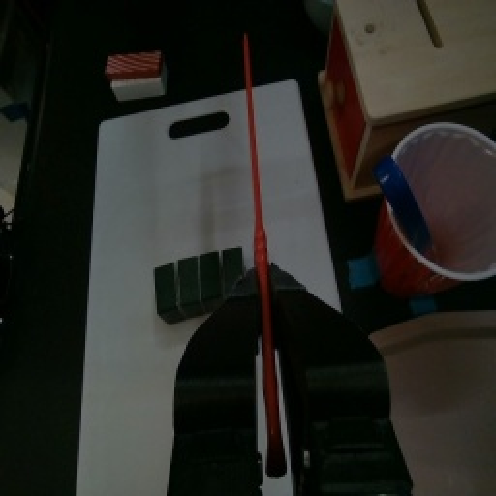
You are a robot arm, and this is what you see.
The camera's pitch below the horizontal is 66°.
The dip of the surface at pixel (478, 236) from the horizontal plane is 82°.
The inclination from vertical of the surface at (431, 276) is 12°.
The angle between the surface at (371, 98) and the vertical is 85°.
